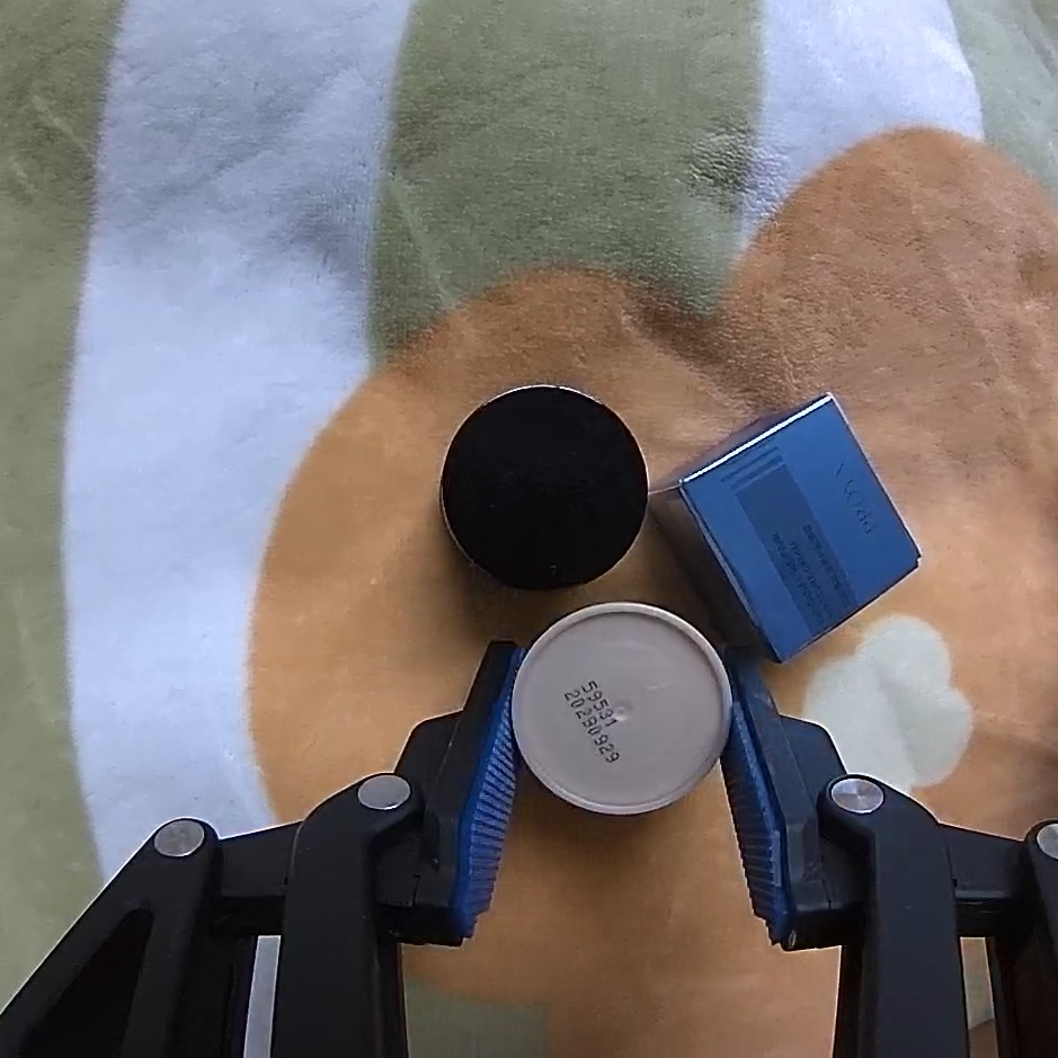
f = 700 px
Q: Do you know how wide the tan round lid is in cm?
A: 3.3
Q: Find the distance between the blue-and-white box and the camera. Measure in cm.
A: 11.2
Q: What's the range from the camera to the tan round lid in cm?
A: 10.2
